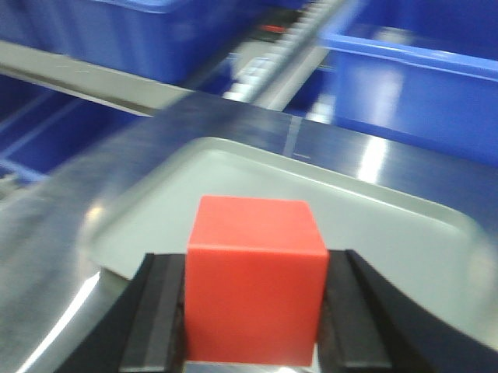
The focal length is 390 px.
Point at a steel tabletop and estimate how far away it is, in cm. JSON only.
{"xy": [47, 225], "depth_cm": 41.0}
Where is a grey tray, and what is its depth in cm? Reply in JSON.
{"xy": [389, 225], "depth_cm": 41.5}
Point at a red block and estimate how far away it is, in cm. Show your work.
Pixel: (256, 275)
Endpoints: (184, 277), (324, 284)
Size in pixels = sqrt((324 - 184)^2 + (284 - 277)^2) = 140 px
True size: about 3.4 cm
Distance from the camera = focal length * true size / size in pixels = 390 * 3.4 / 140 = 9.5 cm
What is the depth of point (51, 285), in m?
0.352
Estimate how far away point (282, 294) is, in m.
0.095
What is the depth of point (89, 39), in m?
0.723
